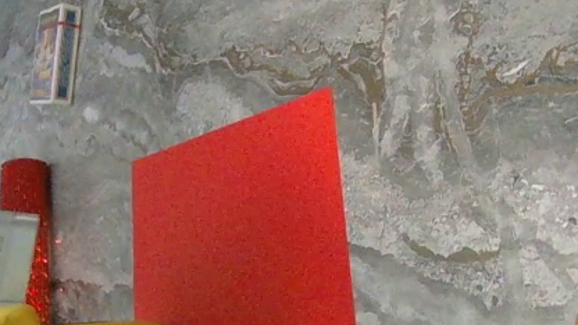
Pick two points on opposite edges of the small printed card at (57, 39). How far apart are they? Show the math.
Physical span ≈ 8.8 cm
Edge pixels: (49, 103), (62, 4)
Apparent span = √((62 − 49)² + (103 − 4)²) = 100 px
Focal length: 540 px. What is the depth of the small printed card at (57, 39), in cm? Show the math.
Depth = focal length × physical span / apparent span = 540 × 8.8 / 100 = 47.5 cm
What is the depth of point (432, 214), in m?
0.207
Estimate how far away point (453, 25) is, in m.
0.209
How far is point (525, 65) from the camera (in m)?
0.187
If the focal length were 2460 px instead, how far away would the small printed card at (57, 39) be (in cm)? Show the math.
Depth = focal length × physical span / apparent span = 2460 × 8.8 / 100 = 216.5 cm
